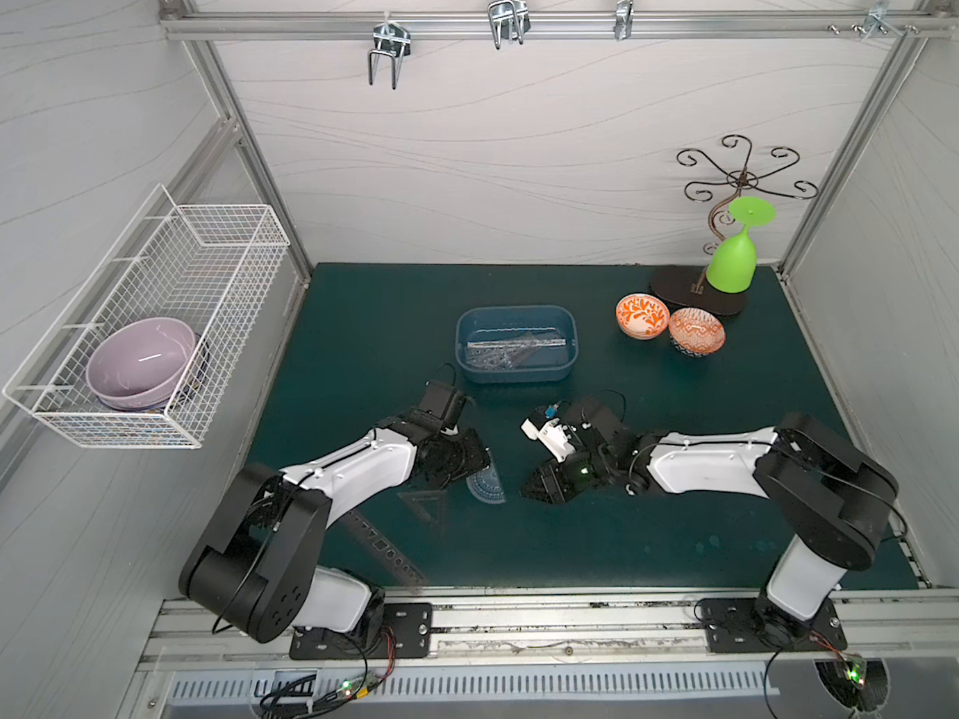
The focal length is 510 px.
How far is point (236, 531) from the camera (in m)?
0.446
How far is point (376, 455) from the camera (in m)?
0.579
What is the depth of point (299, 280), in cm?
124.9
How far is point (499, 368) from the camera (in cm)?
105.0
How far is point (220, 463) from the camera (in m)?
0.926
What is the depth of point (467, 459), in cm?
80.7
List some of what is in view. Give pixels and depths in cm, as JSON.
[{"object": "clear stencil template ruler", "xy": [504, 354], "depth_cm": 106.4}, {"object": "long thin clear ruler", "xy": [508, 343], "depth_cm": 107.7}, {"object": "small clear triangle ruler", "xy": [435, 511], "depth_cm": 86.8}, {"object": "blue plastic storage box", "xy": [494, 343], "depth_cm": 108.0}, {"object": "white wire basket", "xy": [187, 281], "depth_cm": 77.4}, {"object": "dark straight stencil ruler", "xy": [401, 563], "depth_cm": 81.5}]
